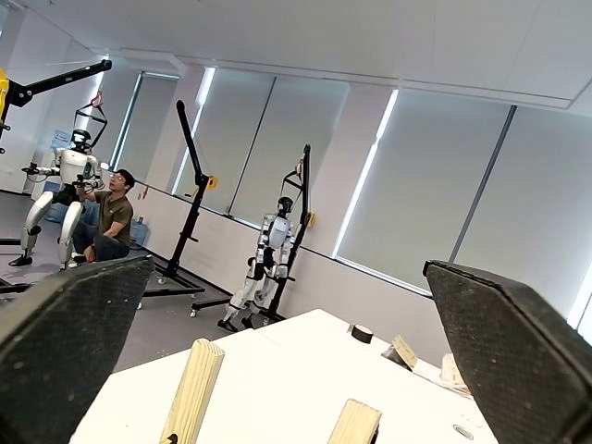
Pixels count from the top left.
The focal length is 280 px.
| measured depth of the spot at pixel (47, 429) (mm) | 56 |
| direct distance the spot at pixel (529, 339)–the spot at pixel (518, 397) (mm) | 14 |
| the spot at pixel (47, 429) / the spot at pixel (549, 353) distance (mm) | 102 |
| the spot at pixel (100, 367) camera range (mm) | 75 |
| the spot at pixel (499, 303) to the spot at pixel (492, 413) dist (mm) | 28 |
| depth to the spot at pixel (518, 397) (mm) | 61 |
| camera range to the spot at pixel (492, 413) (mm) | 68 |
